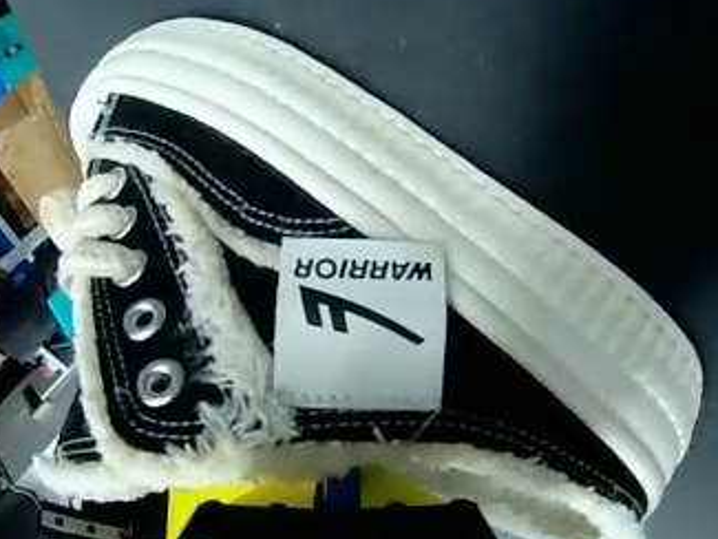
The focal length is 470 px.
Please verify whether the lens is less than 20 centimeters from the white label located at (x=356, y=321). yes
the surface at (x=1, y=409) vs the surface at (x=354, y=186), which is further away Probably the surface at (x=1, y=409).
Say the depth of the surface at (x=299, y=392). I'd estimate 8.9 centimeters.
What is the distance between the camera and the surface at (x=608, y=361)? Depth: 8.8 centimeters.
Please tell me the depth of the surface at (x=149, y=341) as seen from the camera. 9.8 centimeters from the camera.
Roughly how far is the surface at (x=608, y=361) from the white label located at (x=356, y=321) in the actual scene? Looks like 5.5 centimeters.
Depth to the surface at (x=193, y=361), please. 9.4 centimeters, roughly.
